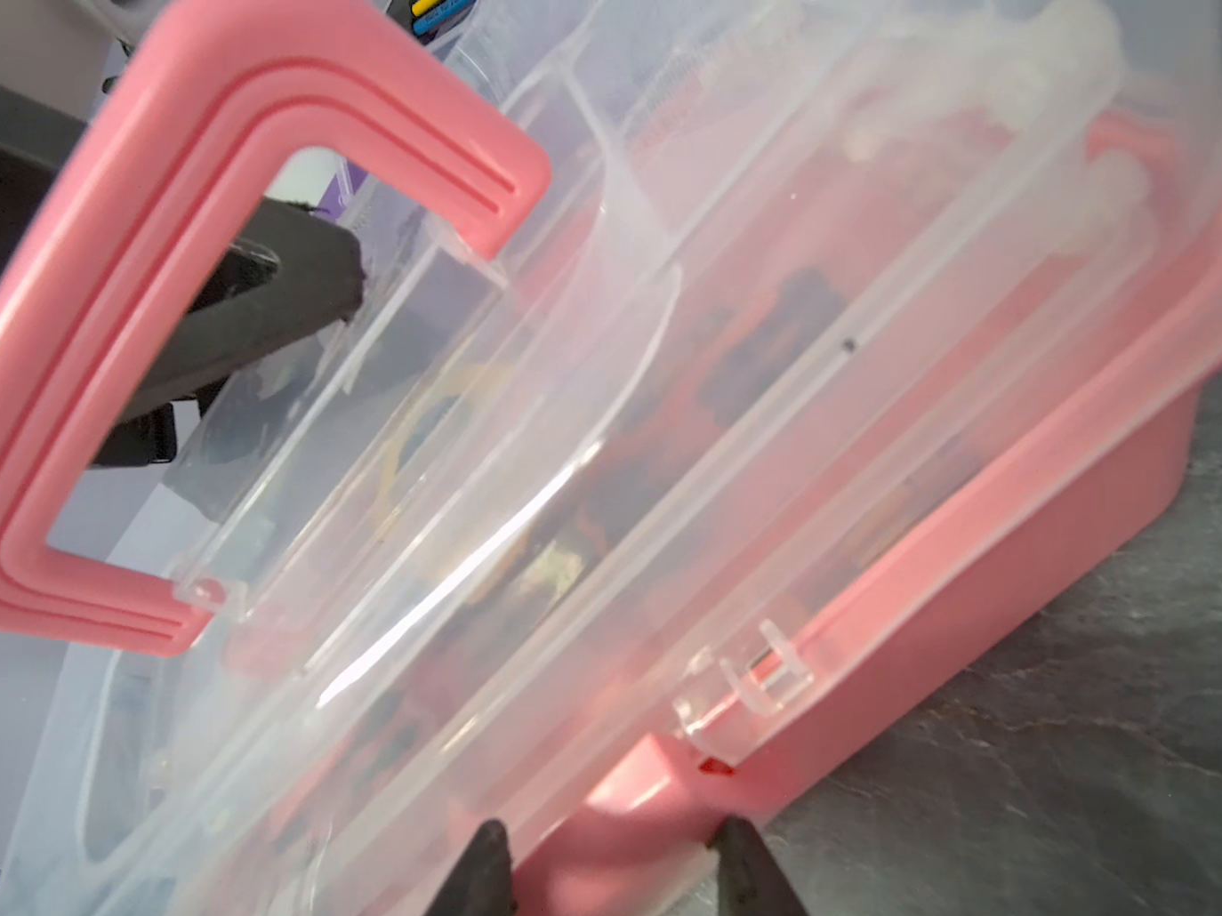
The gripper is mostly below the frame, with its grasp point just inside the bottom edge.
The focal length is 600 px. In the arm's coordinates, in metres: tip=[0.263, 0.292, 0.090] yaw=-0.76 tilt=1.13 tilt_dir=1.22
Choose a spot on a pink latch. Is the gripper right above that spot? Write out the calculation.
Pink latch: at (253, 79)
Going straight down, the gripper lands at: (610, 863)
Gap right in the picture ≈ 0.011 m, after correcting for the viewing angle (in raw pixels, the point is left of the landing spot)
Gap up in the picture ≈ 0.075 m
Picture right, in the arm's axes = (cos(yaw), sin(yaw)) = (cos(-0.76), sin(-0.76)) = (0.725, -0.689)
Picture up, in the arm's axes = (-sin(yaw), cos(yaw)) = (0.689, 0.725)
Move = gap right × picture right + gap up × picture up = 0.011 × (0.725, -0.689) + 0.075 × (0.689, 0.725) = (0.060, 0.047) m
Target = tip + move = (0.263, 0.292) + (0.060, 0.047) = (0.323, 0.339) m
Distance to move = √(0.060² + 0.047²) = 0.076 m
Lined up (within 0.02 m)? 0.076 ≥ 0.02, so no
